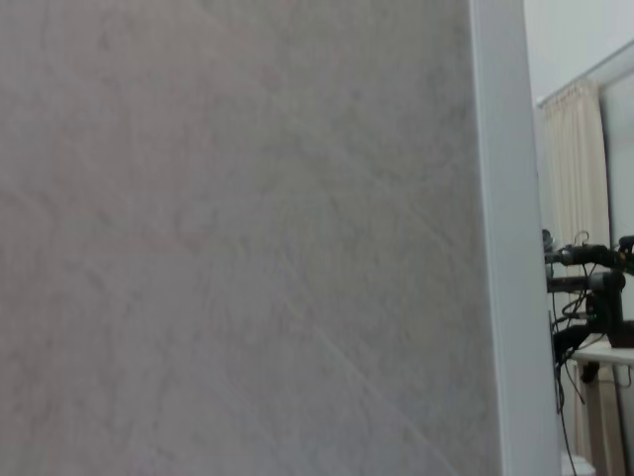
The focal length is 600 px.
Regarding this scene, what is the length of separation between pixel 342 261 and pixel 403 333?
0.10 meters

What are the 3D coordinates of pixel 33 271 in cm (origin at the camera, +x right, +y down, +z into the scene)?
(-29.0, 3.2, 60.5)

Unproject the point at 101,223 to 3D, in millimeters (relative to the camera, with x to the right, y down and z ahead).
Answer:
(-228, -16, 619)

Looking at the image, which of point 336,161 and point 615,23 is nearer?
point 336,161

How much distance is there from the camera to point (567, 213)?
139.68 inches

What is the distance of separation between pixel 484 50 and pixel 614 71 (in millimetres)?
3050

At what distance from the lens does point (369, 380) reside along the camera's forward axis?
0.64m

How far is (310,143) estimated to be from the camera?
2.156 feet

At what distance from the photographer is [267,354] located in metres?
0.63

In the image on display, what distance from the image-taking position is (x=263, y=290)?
2.084 feet

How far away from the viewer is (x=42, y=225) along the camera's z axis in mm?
611

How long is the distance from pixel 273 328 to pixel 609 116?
3.31 meters

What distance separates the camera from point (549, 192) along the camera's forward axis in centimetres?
375.5

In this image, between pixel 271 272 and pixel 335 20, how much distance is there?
28.9 cm

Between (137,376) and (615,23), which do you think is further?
(615,23)

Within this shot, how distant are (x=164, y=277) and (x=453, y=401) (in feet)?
1.09

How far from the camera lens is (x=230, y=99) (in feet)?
2.13

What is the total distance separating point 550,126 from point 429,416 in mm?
3533

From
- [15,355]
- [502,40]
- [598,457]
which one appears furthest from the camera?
[598,457]

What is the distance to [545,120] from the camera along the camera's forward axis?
12.642ft

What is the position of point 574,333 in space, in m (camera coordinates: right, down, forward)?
(0.800, 0.301, 1.931)

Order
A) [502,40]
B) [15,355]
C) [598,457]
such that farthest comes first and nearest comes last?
[598,457], [502,40], [15,355]
